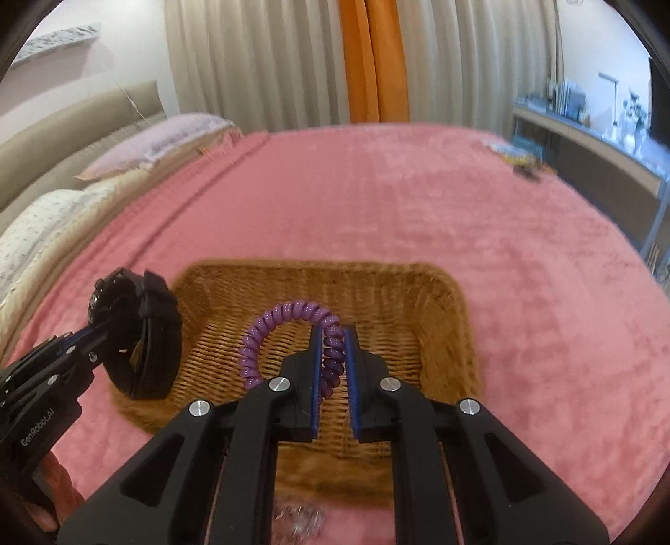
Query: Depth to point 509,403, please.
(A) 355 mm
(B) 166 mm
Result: B
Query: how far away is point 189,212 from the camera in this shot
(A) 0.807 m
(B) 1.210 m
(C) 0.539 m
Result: C
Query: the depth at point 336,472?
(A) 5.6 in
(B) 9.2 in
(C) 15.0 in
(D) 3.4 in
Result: A
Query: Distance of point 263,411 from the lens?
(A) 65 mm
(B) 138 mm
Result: A
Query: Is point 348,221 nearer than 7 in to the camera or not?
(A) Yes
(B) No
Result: B
